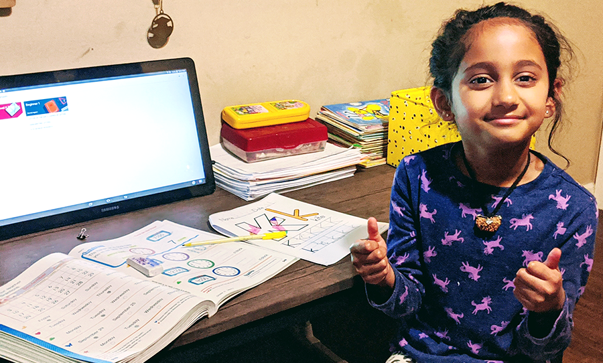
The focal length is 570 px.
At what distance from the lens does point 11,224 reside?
1.25 metres

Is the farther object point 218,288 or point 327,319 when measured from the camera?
point 327,319

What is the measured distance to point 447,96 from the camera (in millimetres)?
1104

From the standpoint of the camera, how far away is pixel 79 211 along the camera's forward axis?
1.32m

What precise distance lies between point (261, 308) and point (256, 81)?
35.2 inches

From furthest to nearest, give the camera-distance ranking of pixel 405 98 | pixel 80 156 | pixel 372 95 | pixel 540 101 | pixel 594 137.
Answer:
pixel 594 137 → pixel 372 95 → pixel 405 98 → pixel 80 156 → pixel 540 101

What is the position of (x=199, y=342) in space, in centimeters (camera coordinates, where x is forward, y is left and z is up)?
(94, 17, -27)

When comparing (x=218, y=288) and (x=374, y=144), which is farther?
(x=374, y=144)

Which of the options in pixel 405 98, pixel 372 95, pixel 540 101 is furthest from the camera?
pixel 372 95

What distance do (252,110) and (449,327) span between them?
83 cm

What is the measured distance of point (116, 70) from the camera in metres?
1.35

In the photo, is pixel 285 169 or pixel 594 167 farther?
pixel 594 167

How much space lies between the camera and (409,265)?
3.63ft

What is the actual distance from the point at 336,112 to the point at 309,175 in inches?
12.4

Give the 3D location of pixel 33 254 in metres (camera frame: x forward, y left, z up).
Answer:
(1.18, 0.56, -0.15)

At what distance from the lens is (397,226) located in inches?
44.1

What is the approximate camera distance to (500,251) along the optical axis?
1.02 meters

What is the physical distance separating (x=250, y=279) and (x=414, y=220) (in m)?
0.34

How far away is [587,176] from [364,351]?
5.28ft

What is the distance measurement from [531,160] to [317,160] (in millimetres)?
617

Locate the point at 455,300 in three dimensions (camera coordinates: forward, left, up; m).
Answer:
(1.06, -0.29, -0.22)

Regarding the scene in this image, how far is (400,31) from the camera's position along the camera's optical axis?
6.32 ft

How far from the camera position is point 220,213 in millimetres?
1353
